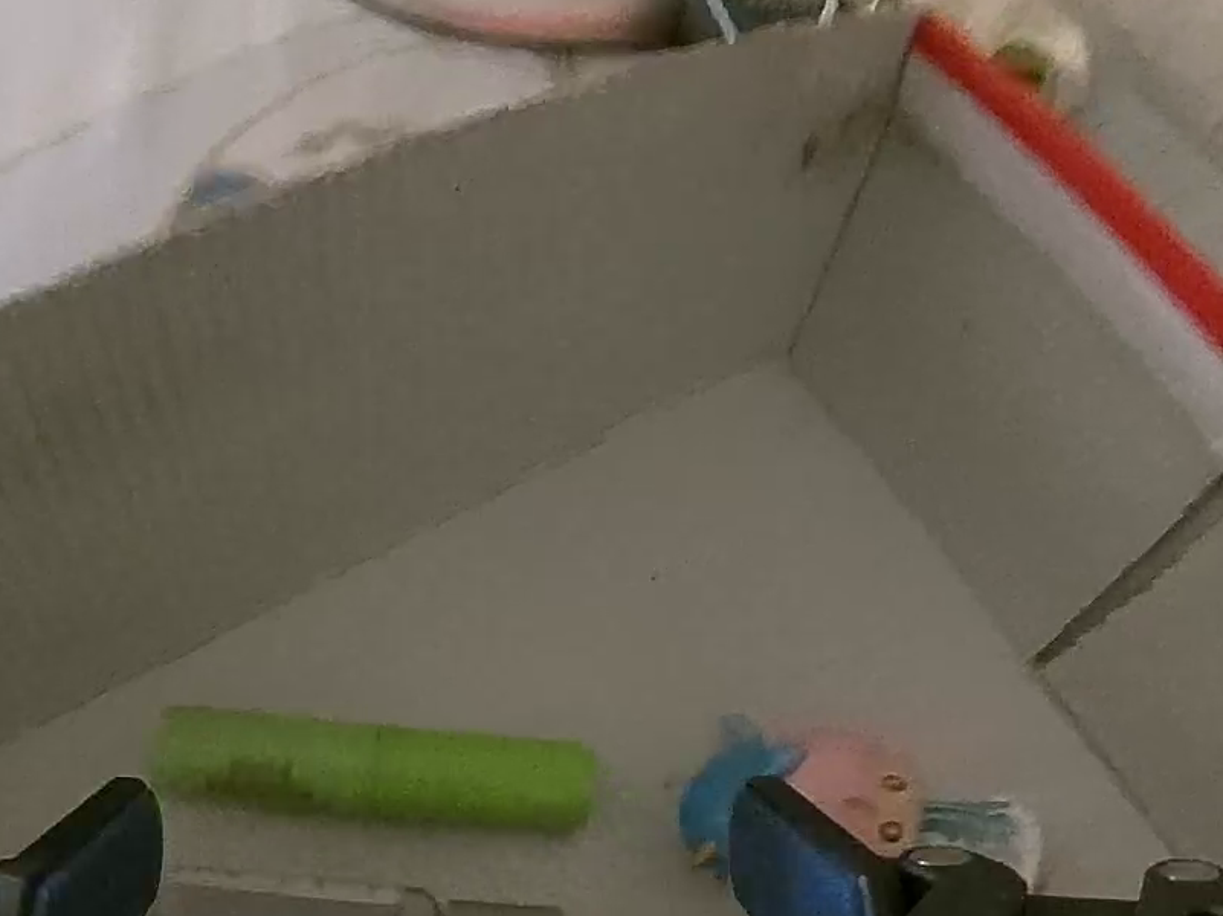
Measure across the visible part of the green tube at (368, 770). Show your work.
Physical size ≈ 8.0 cm
Edge pixels: (154, 750), (593, 792)
Size in pixels = √((593 - 154)² + (792 - 750)²) = 441 px
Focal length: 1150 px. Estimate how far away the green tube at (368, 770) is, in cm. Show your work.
Distance from the camera = focal length · physical size / size in pixels = 1150 · 8.0 / 441 = 20.9 cm
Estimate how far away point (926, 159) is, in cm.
20.3
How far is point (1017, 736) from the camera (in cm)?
22.8
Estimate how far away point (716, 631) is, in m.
0.24
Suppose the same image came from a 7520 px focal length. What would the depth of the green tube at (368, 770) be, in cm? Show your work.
Distance from the camera = focal length · physical size / size in pixels = 7520 · 8.0 / 441 = 136.4 cm
